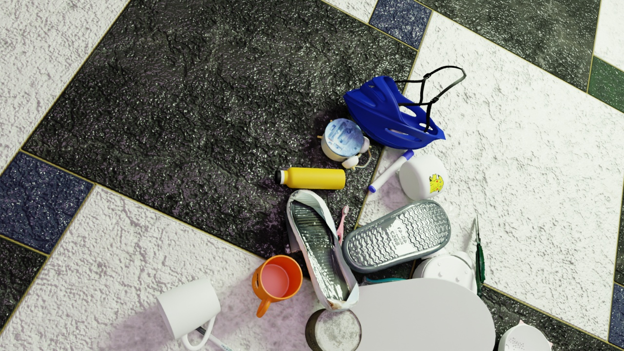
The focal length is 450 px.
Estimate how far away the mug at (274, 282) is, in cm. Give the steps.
Edges: (291, 257), (257, 317)
Real size parallel to the image plane: about 12.5 cm
Size in the image = sqrt((291 - 257)^2 + (317 - 257)^2) = 69 px
Depth = focal length * real size / size in the image = 450 * 12.5 / 69 = 81.5 cm
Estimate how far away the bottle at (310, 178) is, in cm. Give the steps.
Edges: (275, 177), (345, 179)
Real size parallel to the image plane: about 14.8 cm
Size in the image = sqrt((345 - 275)^2 + (179 - 177)^2) = 70 px
Depth = focal length * real size / size in the image = 450 * 14.8 / 70 = 95.1 cm
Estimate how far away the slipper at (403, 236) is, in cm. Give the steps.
Edges: (345, 260), (448, 217)
Real size parallel to the image plane: about 22.6 cm
Size in the image = sqrt((448 - 345)^2 + (260 - 217)^2) = 112 px
Depth = focal length * real size / size in the image = 450 * 22.6 / 112 = 90.8 cm
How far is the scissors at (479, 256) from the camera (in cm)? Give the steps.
Edges: (477, 219), (477, 294)
Real size parallel to the image plane: about 16.4 cm
Size in the image = 294 - 219 = 75 px
Depth = focal length * real size / size in the image = 450 * 16.4 / 75 = 98.4 cm
